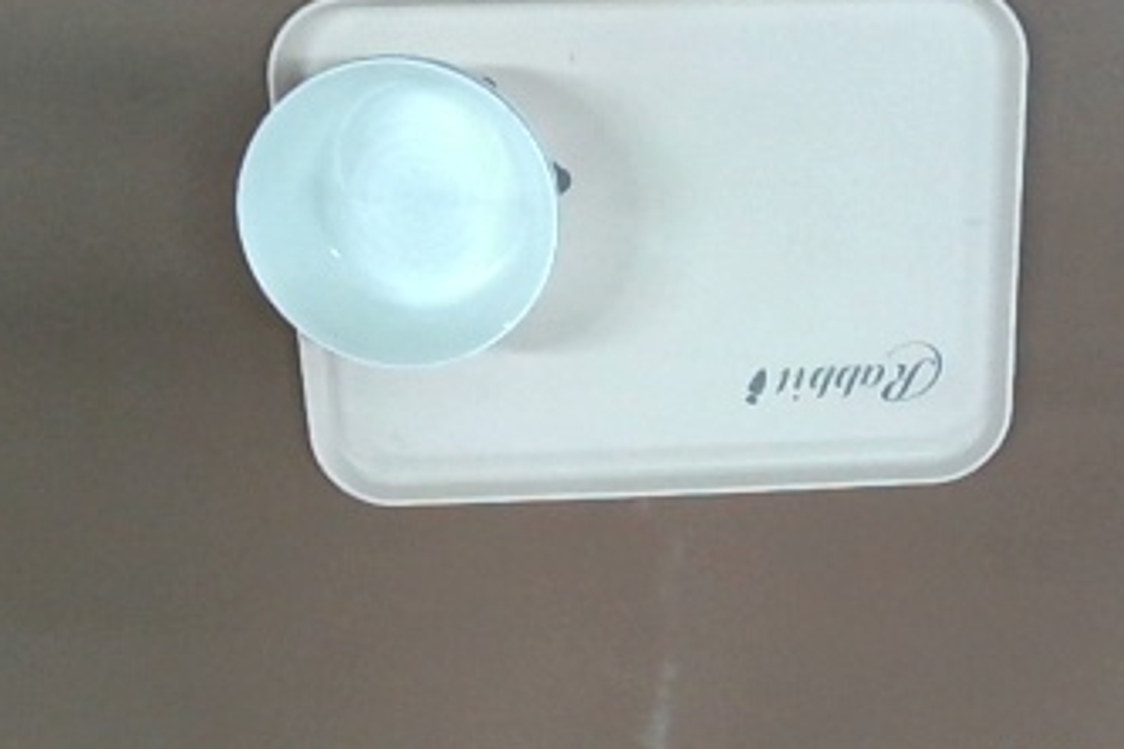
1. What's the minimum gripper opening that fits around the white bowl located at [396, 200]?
11.8 cm
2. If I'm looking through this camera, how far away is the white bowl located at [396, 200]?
53.0 cm
